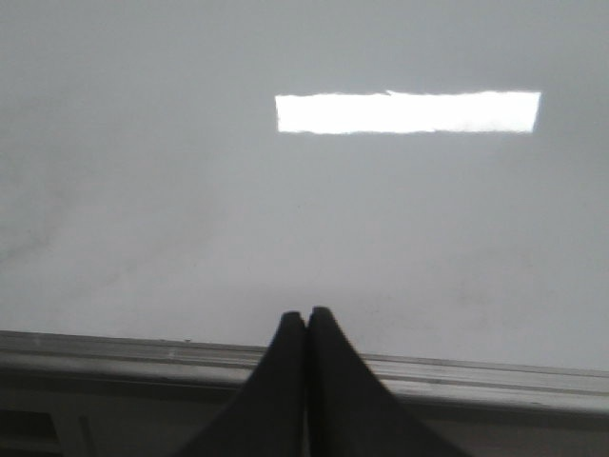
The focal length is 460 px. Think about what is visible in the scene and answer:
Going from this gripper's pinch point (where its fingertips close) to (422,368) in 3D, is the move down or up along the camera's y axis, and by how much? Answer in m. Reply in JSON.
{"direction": "down", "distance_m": 0.041}

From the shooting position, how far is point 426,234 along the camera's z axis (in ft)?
0.811

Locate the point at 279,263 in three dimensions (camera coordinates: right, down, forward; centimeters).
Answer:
(-1.6, 2.4, 25.1)

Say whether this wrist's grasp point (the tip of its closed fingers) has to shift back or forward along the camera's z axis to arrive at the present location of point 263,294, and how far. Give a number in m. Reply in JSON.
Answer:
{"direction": "forward", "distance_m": 0.130}

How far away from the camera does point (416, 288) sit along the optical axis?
0.240 m

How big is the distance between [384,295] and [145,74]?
0.646ft

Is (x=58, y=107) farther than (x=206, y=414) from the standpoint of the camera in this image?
Yes

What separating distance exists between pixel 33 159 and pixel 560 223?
0.300 metres

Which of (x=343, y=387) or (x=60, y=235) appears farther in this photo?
(x=60, y=235)

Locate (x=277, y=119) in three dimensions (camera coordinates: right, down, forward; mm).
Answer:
(-18, -58, 274)

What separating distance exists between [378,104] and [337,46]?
0.152 ft

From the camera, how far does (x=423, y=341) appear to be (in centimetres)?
23.3

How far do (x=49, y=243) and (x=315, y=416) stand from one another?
23.2 cm

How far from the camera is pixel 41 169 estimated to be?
0.280 m

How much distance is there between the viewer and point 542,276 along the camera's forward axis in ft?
0.773

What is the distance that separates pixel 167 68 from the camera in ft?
0.952

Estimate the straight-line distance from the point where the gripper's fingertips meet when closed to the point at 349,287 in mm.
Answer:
129

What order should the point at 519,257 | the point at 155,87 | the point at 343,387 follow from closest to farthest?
the point at 343,387
the point at 519,257
the point at 155,87

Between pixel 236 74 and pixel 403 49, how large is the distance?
0.333 feet

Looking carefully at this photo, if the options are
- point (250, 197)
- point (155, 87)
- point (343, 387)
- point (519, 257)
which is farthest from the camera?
point (155, 87)

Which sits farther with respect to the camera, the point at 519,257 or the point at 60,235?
the point at 60,235

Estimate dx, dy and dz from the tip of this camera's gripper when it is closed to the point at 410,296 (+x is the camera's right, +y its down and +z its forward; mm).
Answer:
(52, 8, 122)

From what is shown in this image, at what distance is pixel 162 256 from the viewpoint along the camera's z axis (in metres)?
0.258

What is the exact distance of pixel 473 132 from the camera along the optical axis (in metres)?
0.260

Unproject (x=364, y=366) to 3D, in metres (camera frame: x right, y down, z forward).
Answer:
(0.011, 0.028, 0.087)

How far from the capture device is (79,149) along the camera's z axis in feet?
0.921

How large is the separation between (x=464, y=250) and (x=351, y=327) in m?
0.071
